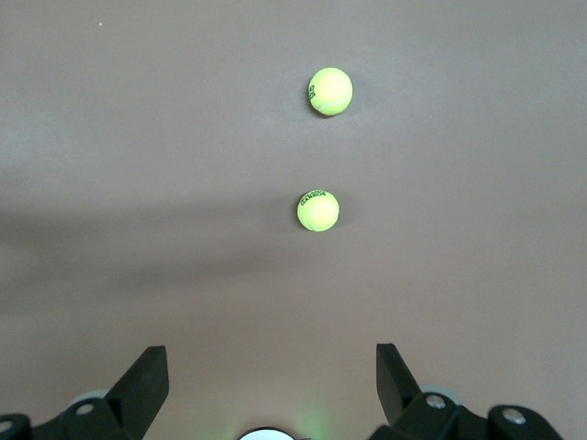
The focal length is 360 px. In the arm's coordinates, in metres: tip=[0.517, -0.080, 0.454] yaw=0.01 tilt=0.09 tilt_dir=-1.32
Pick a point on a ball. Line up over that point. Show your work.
Ball: at (331, 86)
Spot straight below the gripper: (281, 203)
Error right in the picture ≈ 0.077 m
Error up in the picture ≈ 0.183 m
Picture right, in the arm's axes = (cos(yaw), sin(yaw)) = (cos(0.01), sin(0.01)) = (1.000, 0.010)
Picture up, in the arm's axes = (-sin(yaw), cos(yaw)) = (-0.010, 1.000)
Move = error right · picture right + error up · picture up = 0.077 · (1.000, 0.010) + 0.183 · (-0.010, 1.000) = (0.075, 0.184) m
Target = tip + move = (0.517, -0.080) + (0.075, 0.184) = (0.592, 0.104) m
Distance to move = √(0.075² + 0.184²) = 0.199 m
Lined up already (within 0.02 m)? 0.199 ≥ 0.02, so no
